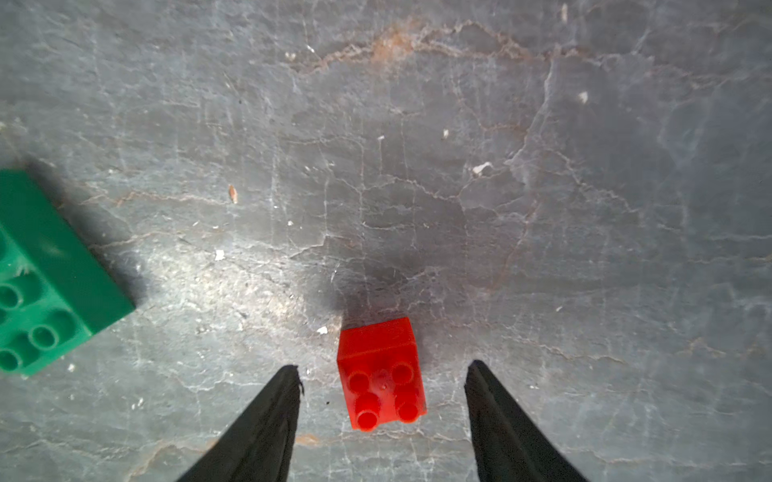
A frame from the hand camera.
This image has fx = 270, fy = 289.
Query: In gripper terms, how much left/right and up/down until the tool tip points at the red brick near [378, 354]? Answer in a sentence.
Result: Correction is 0.001 meters left and 0.005 meters up.
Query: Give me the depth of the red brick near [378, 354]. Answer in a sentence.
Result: I'd say 0.101 meters.
